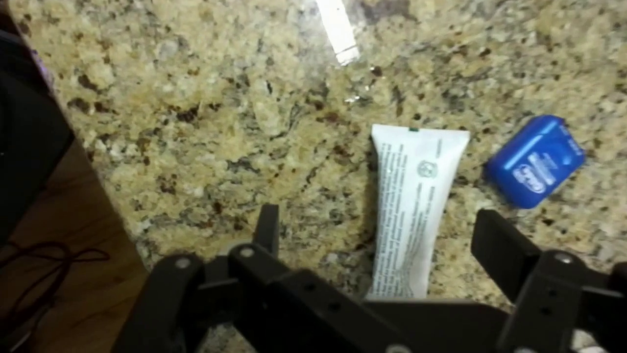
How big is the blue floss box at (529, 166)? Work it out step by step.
True size ≈ 5.4 cm
Edge pixels: (502, 192), (567, 131)
Apparent size = √((567 - 502)² + (192 - 131)²) = 89 px
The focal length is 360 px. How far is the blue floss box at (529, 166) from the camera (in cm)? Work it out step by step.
Distance = focal length × true size / apparent size = 360 × 5.4 / 89 = 21.8 cm
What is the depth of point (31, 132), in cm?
29.5
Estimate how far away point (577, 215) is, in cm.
25.2
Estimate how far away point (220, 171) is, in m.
0.207
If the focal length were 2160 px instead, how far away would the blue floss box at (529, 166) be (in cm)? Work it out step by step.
Distance = focal length × true size / apparent size = 2160 × 5.4 / 89 = 131.1 cm
